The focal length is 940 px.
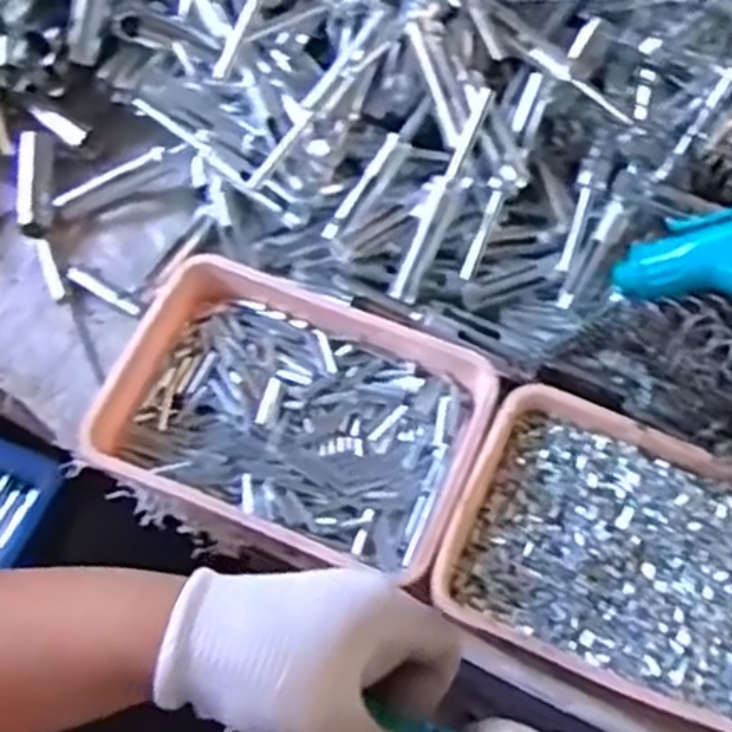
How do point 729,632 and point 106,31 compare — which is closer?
point 729,632

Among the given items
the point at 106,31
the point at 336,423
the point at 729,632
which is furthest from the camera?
the point at 106,31

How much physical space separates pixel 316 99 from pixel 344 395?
0.18 metres

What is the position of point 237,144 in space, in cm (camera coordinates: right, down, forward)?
(-7.8, -13.5, 57.8)

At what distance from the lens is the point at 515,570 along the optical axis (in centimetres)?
49.0

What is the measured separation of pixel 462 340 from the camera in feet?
1.78

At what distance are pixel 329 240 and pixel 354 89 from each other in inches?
3.65

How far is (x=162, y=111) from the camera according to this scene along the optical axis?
587mm

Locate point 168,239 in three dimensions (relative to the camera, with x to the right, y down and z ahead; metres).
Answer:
(-0.127, -0.082, 0.610)

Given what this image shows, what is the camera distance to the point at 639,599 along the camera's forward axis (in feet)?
1.59

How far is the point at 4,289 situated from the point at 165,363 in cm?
12.4

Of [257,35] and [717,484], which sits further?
[257,35]

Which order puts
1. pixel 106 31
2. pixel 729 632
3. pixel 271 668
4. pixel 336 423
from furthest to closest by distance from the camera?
1. pixel 106 31
2. pixel 336 423
3. pixel 729 632
4. pixel 271 668

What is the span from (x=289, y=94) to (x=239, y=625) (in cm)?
35.5

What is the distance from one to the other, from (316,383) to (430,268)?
0.10 meters

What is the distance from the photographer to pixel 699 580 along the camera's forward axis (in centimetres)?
48.7

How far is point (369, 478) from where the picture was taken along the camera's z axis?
524mm

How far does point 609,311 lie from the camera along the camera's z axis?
0.54 m

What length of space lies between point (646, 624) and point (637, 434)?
98 millimetres

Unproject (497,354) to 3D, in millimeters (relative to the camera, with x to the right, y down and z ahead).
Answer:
(74, -7, 530)

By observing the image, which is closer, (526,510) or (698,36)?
(526,510)

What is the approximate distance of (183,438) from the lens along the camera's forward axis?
53.6 centimetres

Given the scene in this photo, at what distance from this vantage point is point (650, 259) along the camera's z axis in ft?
1.65
